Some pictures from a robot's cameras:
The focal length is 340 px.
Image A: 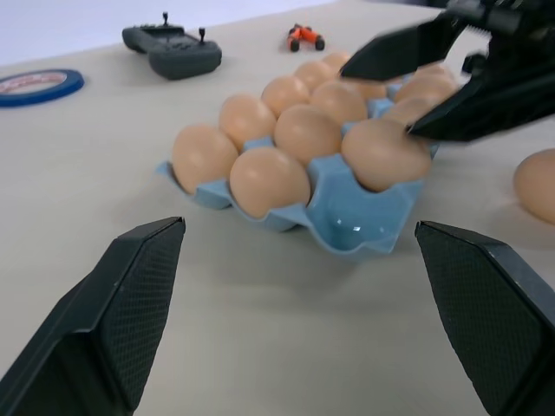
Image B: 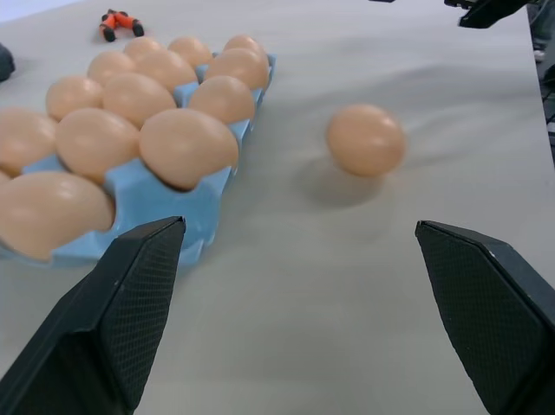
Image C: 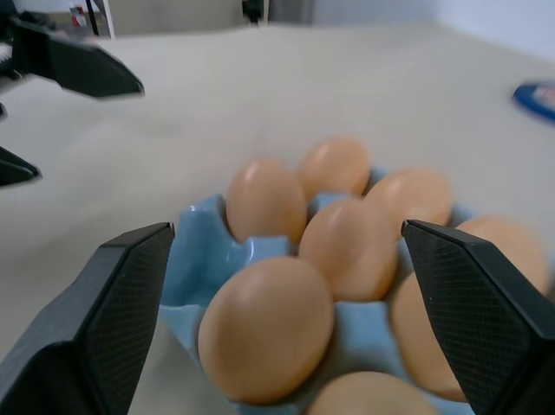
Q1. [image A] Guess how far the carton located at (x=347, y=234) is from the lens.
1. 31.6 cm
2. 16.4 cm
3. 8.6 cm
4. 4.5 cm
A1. 2.

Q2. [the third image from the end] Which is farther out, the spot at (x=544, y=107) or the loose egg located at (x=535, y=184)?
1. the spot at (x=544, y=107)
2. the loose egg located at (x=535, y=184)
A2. 2.

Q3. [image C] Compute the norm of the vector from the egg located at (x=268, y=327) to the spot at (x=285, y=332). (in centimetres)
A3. 0.5 cm.

